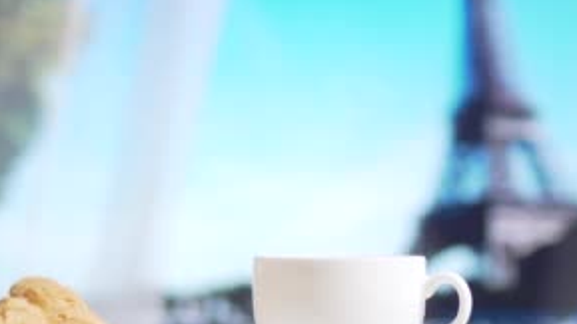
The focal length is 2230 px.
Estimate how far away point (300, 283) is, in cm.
120.7
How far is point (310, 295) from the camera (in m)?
1.21
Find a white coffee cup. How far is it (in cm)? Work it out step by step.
Location: (350, 307)
Edge pixels: (254, 307), (472, 307)
Size in the image = 472 - 254 = 218 px
Physical size ≈ 11.8 cm
Distance from the camera = focal length * physical size / size in the image = 2230 * 11.8 / 218 = 120.7 cm
